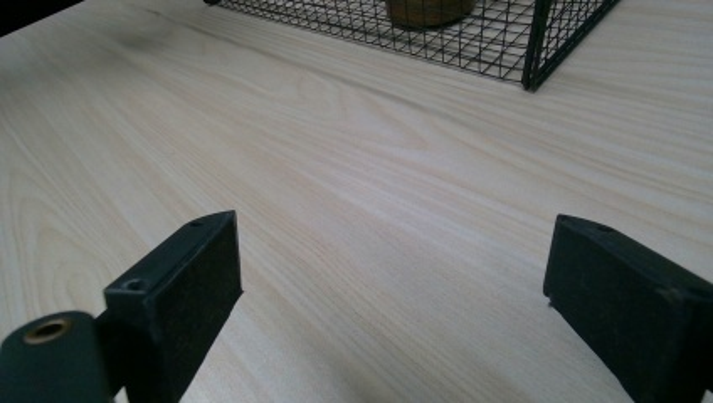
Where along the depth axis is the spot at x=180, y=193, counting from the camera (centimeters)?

20.7 centimeters

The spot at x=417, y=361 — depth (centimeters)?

12.6 centimeters

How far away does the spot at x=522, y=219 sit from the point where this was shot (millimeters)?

154 millimeters

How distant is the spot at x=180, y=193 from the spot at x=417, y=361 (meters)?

0.157 meters

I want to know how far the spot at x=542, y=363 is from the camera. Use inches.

4.6 inches

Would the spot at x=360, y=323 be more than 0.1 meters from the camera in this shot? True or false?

True

